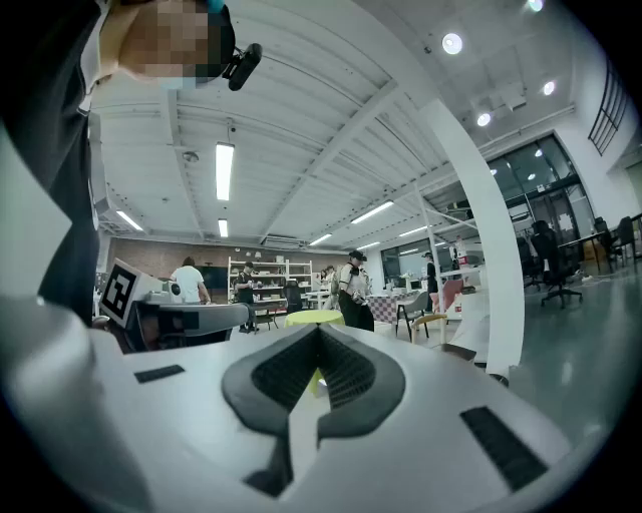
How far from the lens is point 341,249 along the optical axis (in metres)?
6.235

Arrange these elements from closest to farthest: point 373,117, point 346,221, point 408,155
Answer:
point 373,117 < point 408,155 < point 346,221

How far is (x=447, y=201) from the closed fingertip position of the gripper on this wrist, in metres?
2.236

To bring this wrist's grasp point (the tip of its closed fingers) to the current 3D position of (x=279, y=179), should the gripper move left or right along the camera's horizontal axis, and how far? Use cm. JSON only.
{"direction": "left", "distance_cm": 82.4}

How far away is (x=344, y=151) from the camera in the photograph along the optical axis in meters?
2.112

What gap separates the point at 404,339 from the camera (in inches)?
84.27

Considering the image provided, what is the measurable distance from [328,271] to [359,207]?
8.228 ft

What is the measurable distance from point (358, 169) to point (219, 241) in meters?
5.075

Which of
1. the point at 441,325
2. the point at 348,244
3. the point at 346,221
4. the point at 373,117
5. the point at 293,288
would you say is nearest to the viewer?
the point at 441,325

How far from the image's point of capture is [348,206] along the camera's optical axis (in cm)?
386.7

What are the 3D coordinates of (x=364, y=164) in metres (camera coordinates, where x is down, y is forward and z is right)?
(-1.525, 2.396, 0.718)

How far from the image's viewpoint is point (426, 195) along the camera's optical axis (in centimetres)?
144.4

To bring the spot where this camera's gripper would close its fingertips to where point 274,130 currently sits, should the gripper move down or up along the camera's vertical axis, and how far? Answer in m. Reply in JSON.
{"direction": "up", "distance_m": 1.652}

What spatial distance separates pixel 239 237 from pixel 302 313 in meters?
4.589

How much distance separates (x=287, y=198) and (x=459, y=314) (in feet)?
11.159

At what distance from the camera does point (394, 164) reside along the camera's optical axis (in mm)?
2368

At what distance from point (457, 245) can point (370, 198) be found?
2.326 metres

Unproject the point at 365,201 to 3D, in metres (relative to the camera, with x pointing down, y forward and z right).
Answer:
(-1.251, 3.625, 1.053)

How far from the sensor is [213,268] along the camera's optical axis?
14.446 ft

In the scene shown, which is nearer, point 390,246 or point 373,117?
point 373,117

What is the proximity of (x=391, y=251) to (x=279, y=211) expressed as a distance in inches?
180.63

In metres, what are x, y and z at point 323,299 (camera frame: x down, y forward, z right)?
(1.620, 5.017, -0.004)

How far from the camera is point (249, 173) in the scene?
2.353 meters

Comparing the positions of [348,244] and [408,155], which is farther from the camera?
[348,244]

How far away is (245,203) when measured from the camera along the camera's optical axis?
324.2cm

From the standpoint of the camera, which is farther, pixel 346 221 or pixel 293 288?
pixel 346 221

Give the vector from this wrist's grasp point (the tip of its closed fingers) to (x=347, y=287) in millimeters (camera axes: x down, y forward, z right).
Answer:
(431, 1910, 333)
